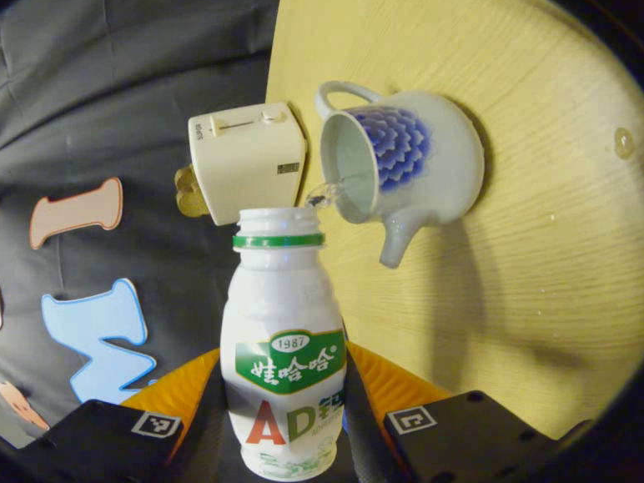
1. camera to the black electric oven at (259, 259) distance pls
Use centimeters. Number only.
Not found
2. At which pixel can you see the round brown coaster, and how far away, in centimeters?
Not found
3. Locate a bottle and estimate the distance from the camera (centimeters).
(283, 346), 9 centimeters
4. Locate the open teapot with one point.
(403, 163)
